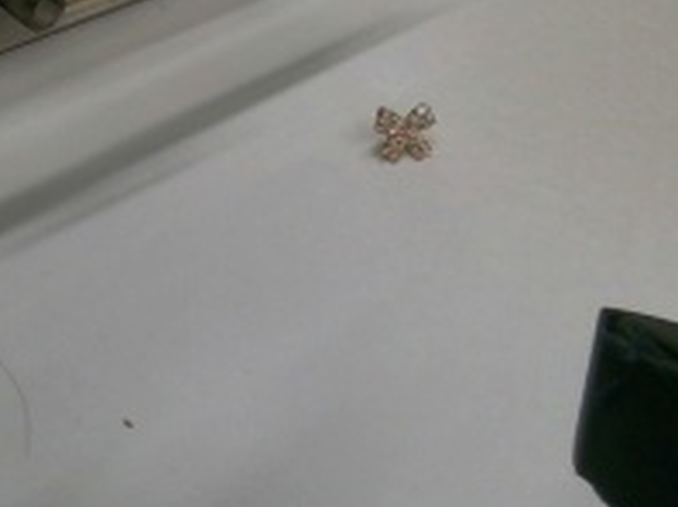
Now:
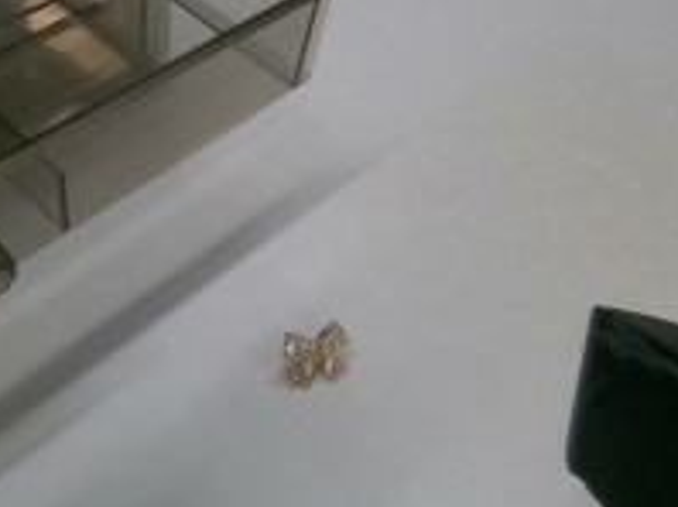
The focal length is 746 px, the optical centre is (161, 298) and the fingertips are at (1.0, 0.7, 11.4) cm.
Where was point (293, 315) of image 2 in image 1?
[384, 102]
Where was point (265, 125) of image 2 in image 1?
out of view
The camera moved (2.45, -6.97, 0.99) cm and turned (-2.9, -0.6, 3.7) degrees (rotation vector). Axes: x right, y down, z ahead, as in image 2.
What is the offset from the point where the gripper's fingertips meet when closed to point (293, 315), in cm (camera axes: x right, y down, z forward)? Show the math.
Match in image 1: (384, 102)
Lens distortion: small
With the camera's turn undone = (384, 102) rotated by (2.9, 0.6, -3.7) degrees = (381, 46)
Shift in y = 46 − 315 = -269 px
Pixels from centre = 46 − 298 = -252 px
Depth = (focal length × move down − pixels from centre × move ahead) ÷ shift = (746 × (-6.97) − (-252) × 0.99) ÷ (-269) = (-5199.62 − (-249.48)) ÷ (-269) = -4950.14 ÷ (-269) = 18.4 cm
Right of the camera = (x − centre x) × depth ÷ focal length = (293 − 161) × 18.4 ÷ 746 = 3.3 cm
Down from the camera = (y − centre y) × depth ÷ focal length = (315 − 298) × 18.4 ÷ 746 = 0.4 cm
From the fingertips = (right, down, depth) − fingertips = (3.3, 0.4, 18.4) − (1.0, 0.7, 11.4) = (2.3, -0.3, 7.0) cm
Would closing now pinch that exact spot? no
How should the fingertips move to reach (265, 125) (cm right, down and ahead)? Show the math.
Match in image 1: out of view, so can't triangulate
Depth by eye ≈ 22.9 cm
Right of the camera = (x − centre x) × depth ÷ focal length = (265 − 161) × 22.9 ÷ 746 = 3.2 cm
Down from the camera = (y − centre y) × depth ÷ focal length = (125 − 298) × 22.9 ÷ 746 = -5.3 cm
From the fingertips = (right, down, depth) − fingertips = (3.2, -5.3, 22.9) − (1.0, 0.7, 11.4) = (2.2, -6.0, 11.5) cm
Would closing now pinch that exact spot? no
